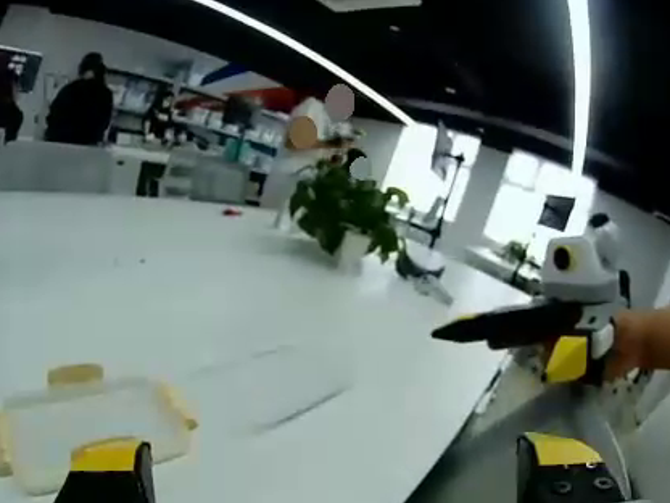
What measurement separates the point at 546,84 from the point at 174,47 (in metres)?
5.077

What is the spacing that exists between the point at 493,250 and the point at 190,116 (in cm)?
506.1

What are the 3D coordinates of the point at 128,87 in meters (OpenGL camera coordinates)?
(-2.942, 2.435, -3.853)

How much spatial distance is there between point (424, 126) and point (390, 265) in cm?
529.7

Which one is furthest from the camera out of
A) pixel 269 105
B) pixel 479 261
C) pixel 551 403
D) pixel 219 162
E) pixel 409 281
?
pixel 269 105

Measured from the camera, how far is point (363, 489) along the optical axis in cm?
26.1

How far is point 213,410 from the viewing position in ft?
1.001

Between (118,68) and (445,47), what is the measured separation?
435.2cm

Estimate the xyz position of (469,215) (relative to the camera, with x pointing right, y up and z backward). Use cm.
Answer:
(215.7, 61.6, -520.5)

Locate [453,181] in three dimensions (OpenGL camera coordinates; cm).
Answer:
(94.2, 57.5, -259.5)

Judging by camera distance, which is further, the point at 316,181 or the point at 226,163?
the point at 226,163

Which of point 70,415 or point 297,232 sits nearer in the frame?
point 70,415

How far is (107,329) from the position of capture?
0.358 m

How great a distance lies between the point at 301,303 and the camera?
651 mm

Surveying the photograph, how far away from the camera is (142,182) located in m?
2.720

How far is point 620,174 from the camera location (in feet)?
13.002

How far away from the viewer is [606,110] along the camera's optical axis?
111.59 inches

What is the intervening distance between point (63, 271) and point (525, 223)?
5631 mm

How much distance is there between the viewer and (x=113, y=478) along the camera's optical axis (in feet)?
0.205

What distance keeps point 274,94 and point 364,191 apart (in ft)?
17.437

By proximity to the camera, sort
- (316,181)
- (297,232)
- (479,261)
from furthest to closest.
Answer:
(479,261) > (297,232) > (316,181)

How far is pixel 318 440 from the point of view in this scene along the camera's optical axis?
31.2 cm

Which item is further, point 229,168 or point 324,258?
point 229,168
